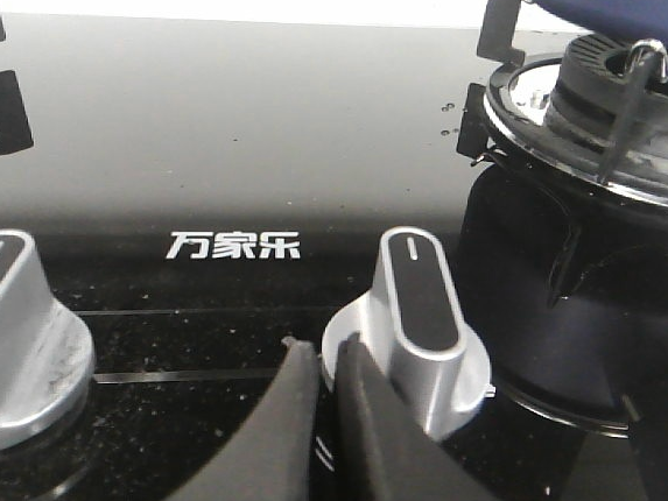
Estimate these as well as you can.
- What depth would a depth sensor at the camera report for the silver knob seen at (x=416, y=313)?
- 13.1 cm
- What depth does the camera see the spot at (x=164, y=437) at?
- 14.3 cm
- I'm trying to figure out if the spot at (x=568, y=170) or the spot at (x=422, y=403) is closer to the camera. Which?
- the spot at (x=422, y=403)
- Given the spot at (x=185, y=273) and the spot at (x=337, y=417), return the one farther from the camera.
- the spot at (x=185, y=273)
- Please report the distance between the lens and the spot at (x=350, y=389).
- 8.8 cm
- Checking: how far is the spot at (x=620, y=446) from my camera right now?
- 14.9 cm
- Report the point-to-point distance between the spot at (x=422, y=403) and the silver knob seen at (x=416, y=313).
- 2.0 cm
